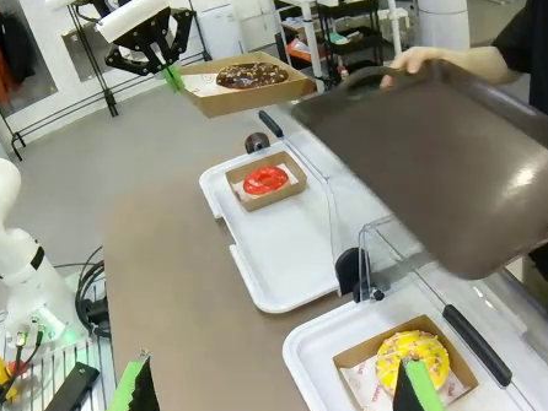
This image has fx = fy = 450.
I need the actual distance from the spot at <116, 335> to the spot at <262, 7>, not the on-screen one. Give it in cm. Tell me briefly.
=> Taking depth into account, the spot at <116, 335> and the spot at <262, 7> are 392.7 centimeters apart.
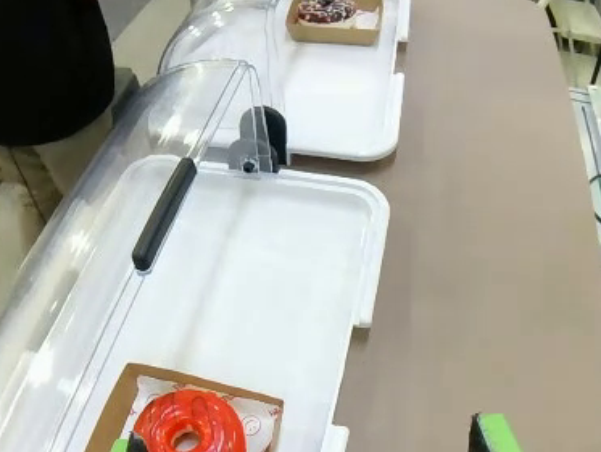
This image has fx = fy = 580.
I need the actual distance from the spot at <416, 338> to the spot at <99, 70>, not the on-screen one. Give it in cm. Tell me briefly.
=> Taking depth into account, the spot at <416, 338> and the spot at <99, 70> are 64.6 centimeters apart.
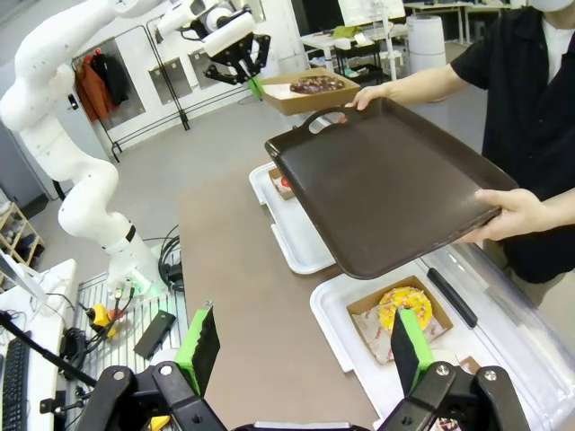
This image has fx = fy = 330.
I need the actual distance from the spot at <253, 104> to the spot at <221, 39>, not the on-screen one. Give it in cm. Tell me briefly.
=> Taking depth into account, the spot at <253, 104> and the spot at <221, 39> are 346.1 centimeters apart.
